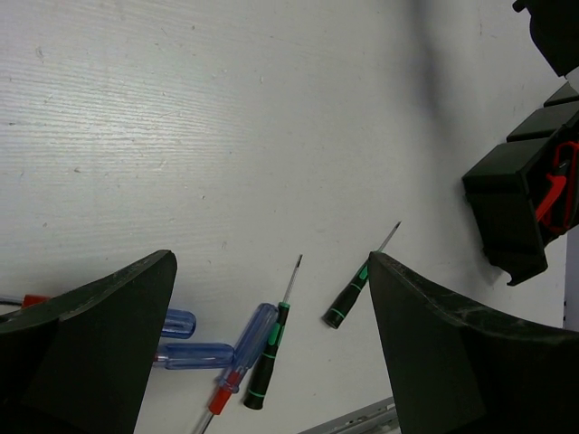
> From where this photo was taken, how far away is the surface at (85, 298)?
0.091 m.
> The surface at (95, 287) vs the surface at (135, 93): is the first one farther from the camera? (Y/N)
N.
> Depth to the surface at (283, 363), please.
0.349 m.
